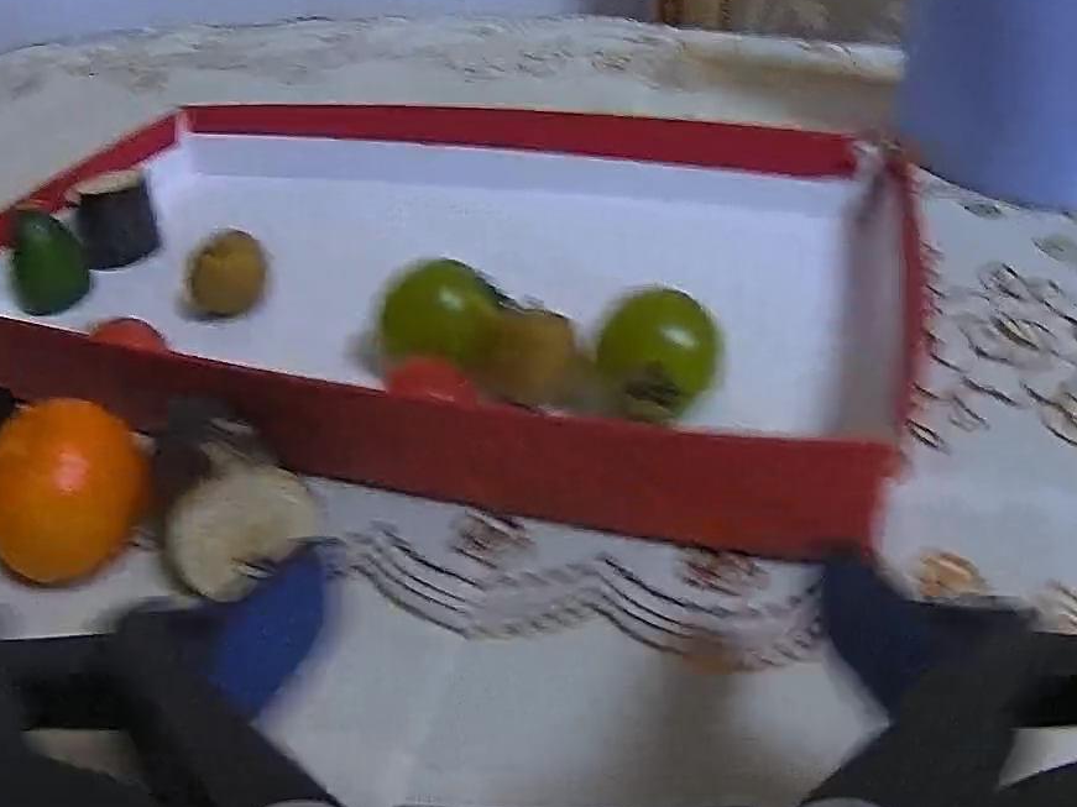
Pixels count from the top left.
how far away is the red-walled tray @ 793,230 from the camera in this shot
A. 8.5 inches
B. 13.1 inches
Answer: B
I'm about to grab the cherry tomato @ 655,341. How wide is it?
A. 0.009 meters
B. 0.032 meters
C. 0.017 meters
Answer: B
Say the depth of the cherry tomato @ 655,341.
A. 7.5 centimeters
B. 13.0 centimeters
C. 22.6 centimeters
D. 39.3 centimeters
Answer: C
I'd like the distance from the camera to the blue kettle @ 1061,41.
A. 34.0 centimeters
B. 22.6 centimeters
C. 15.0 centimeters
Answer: A
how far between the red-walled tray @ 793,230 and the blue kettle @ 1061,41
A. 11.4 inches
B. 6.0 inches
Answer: B
